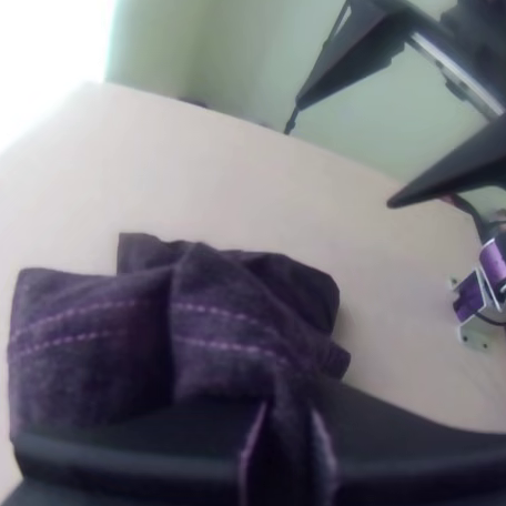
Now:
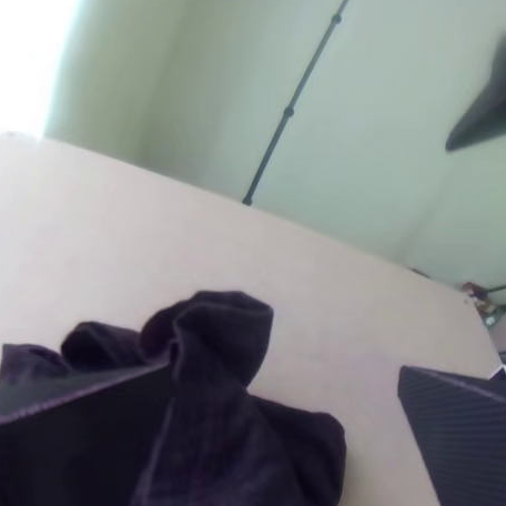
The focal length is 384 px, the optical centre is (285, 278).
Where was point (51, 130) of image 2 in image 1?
[111, 74]
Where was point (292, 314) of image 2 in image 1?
[313, 217]
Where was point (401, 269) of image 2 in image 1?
hidden
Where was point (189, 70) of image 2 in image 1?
[232, 8]
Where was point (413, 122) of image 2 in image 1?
hidden
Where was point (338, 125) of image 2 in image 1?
hidden
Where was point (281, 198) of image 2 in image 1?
[323, 123]
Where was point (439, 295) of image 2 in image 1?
[440, 213]
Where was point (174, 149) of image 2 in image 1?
[221, 79]
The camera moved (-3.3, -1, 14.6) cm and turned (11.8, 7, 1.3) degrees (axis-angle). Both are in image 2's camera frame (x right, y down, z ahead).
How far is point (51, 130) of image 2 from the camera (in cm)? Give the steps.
In image 1: (111, 74)
Lens distortion: too large to triangulate
Depth ≈ 72.9 cm
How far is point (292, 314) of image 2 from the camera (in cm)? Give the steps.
In image 1: (313, 217)
Lens distortion: small
Corrected for the turn = (313, 217) rotated by (-11.8, -7, -1.3) degrees = (265, 297)
Disparity in x = 265 - 292 = -27 px
Pixels from centre = 265 - 285 = -20 px
Depth = (focal length * move right - pixels from centre * move ahead) / disparity = (384 * (-3.3) - (-20) * 14.6) / (-27) = (-1267.2 - (-292)) / (-27) = -975.2 / (-27) = 36.1 cm
